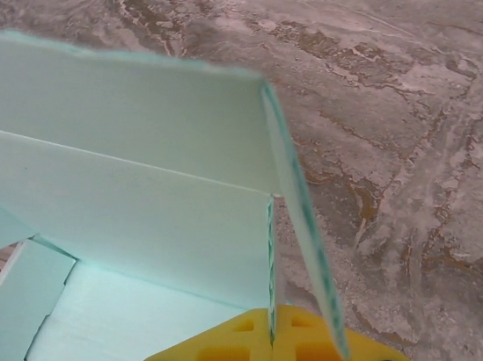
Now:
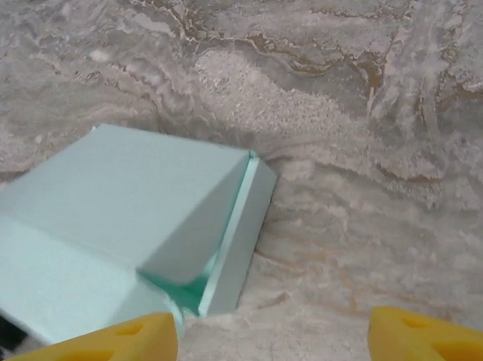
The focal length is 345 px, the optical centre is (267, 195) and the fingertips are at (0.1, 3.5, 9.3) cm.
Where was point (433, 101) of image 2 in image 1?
[420, 256]
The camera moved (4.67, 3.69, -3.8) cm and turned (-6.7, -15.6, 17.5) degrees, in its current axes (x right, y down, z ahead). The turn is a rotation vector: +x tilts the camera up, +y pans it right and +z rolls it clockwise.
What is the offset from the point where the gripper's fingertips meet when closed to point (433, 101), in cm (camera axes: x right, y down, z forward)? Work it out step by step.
Same point in image 1: (420, 256)
Lens distortion: small
With the camera's turn undone = (420, 256) rotated by (6.7, 15.6, -17.5) degrees = (556, 150)
Shift in x = 556 - 433 = 123 px
Pixels from centre = 556 - 267 = 289 px
Depth = (focal length * move right - pixels from centre * move ahead) / shift = (345 * 4.67 - 289 * (-3.8)) / 123 = (1611.15 - (-1098.2)) / 123 = 2709.35 / 123 = 22.0 cm
Right of the camera ~ 10.7 cm
Down from the camera ~ -6.1 cm
Offset = (right, down, depth) - fingertips = (10.7, -6.1, 22.0) - (0.1, 3.5, 9.3) = (10.6, -9.6, 12.7) cm
If I closed now, would that point be between the fingertips? no
